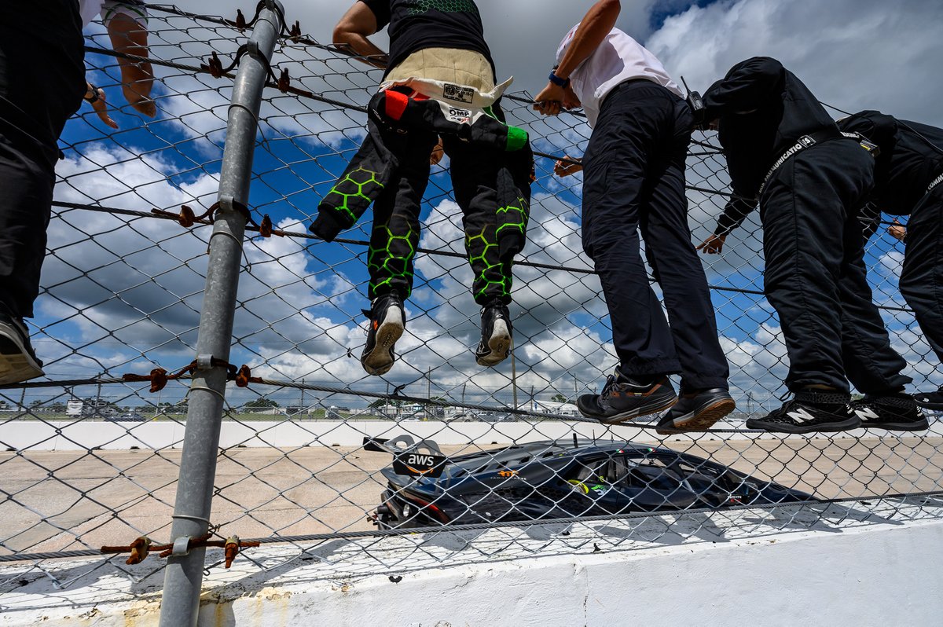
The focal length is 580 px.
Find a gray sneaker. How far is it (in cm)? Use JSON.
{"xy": [627, 399], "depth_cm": 153.9}
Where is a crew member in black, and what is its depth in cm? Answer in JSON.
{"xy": [811, 249], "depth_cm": 170.6}
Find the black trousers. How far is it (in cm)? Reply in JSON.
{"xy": [659, 213], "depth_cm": 177.1}
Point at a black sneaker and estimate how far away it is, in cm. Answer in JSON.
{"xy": [810, 414], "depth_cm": 163.7}
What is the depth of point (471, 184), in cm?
181.3
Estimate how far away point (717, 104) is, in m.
1.830
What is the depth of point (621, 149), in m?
1.698
